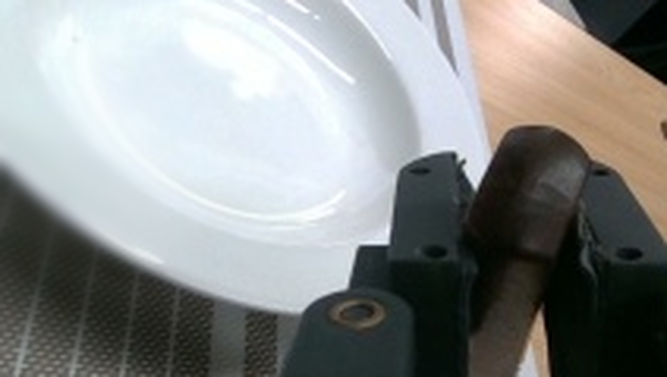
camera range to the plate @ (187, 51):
28.2 cm
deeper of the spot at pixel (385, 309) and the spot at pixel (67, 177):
the spot at pixel (67, 177)
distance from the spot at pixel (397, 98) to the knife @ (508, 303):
22.8 cm
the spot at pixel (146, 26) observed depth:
27.7 cm
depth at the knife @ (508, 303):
8.9 cm
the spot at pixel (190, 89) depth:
27.3 cm
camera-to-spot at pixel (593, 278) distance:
7.8 cm
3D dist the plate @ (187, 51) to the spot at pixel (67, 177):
10.4 cm
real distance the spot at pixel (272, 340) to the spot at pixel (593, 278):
16.9 cm
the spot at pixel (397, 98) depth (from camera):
31.0 cm
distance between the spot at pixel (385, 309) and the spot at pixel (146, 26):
22.8 cm
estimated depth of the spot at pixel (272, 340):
23.4 cm
